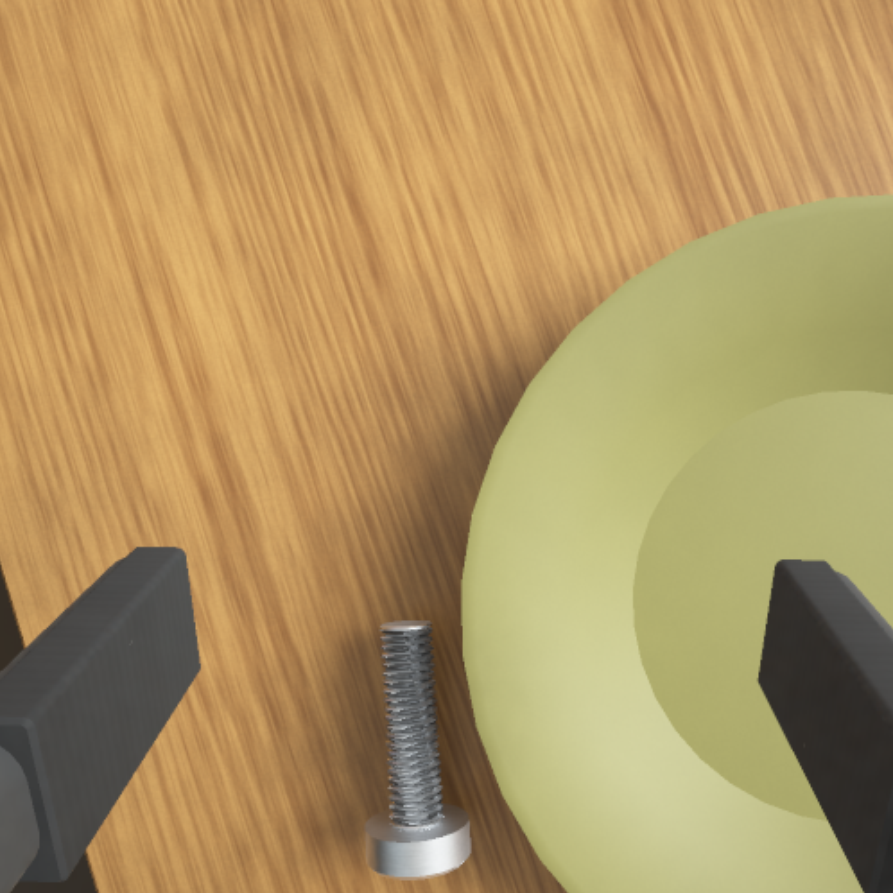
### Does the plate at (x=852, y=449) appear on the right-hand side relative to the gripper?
Yes.

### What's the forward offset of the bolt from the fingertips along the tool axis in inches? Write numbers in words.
Two inches.

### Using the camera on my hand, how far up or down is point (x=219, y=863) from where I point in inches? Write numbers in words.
Four inches down.

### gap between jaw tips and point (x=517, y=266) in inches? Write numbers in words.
Four inches.

